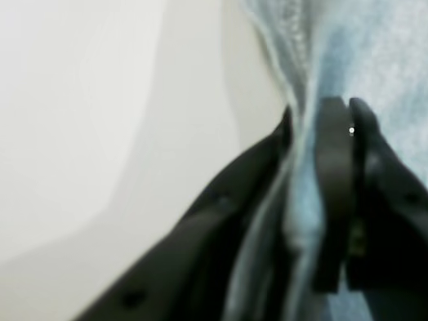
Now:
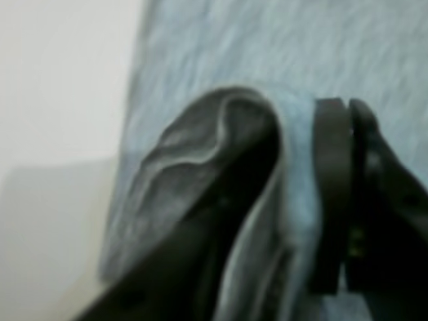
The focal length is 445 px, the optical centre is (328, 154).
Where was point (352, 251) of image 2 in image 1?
on the gripper
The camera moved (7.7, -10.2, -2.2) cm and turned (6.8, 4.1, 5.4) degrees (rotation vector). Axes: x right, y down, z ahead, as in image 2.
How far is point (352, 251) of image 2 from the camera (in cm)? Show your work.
Same point in image 1: it moves with the camera, so can't triangulate
Estimated depth ~ 9.7 cm
